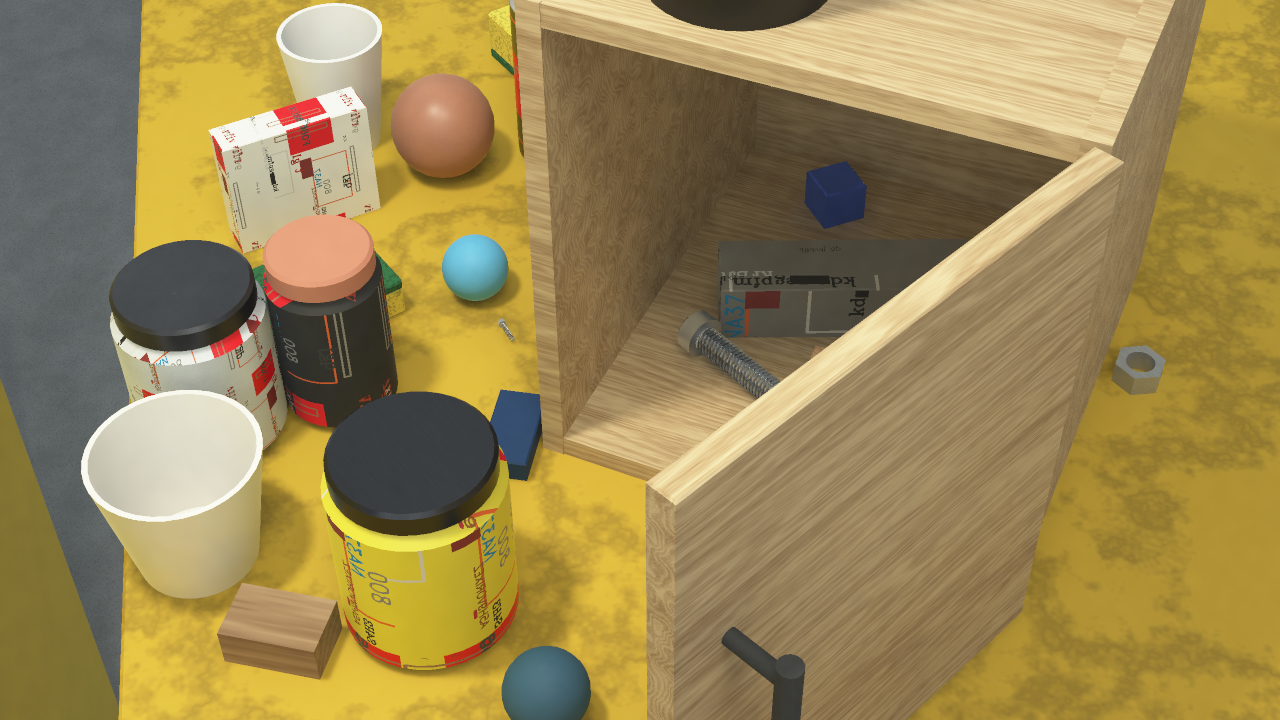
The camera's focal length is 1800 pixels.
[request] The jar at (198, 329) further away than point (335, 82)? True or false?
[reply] False
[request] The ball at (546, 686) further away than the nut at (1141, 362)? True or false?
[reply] False
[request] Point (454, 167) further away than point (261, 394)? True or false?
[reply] True
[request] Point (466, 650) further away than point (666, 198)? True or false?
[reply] False
